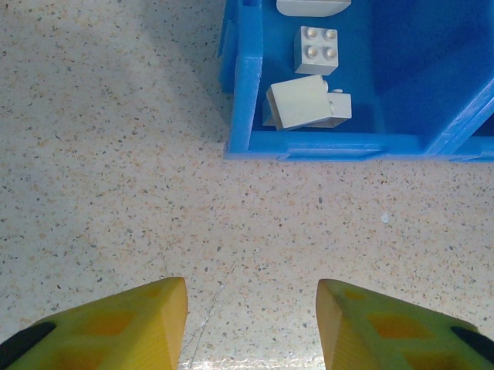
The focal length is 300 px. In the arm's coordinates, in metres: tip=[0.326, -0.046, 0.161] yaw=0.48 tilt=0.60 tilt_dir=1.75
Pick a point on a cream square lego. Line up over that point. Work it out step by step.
Cream square lego: at (316, 50)
Spot straight below the gripper: (213, 245)
Gap right in the picture ≈ 0.077 m
Gap up in the picture ≈ 0.156 m
Picture right, in the arm's axes = (cos(yaw), sin(yaw)) = (cos(0.48), sin(0.48)) = (0.887, 0.462)
Picture up, in the arm's axes = (-sin(yaw), cos(yaw)) = (-0.462, 0.887)
Move = gap right * picture right + gap up * picture up = 0.077 * (0.887, 0.462) + 0.156 * (-0.462, 0.887) = (-0.004, 0.174) m
New position = tip + move = (0.326, -0.046) + (-0.004, 0.174) = (0.322, 0.128) m
Length of the move = sqrt((-0.004)^2 + 0.174^2) = 0.174 m
Lined up to begin with (within 0.02 m)? 0.174 >= 0.02, so no
